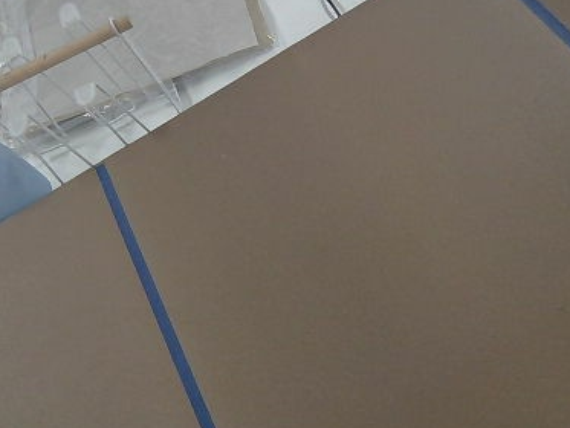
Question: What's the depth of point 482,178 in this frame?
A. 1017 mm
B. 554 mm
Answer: B

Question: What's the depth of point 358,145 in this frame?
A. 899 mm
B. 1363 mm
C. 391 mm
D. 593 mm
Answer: D

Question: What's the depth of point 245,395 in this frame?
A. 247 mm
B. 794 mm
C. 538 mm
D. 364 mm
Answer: C

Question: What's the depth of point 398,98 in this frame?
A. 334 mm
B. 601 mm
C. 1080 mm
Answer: B

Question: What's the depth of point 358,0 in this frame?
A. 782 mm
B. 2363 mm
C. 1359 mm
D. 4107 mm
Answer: A

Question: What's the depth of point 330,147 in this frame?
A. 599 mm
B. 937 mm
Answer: A

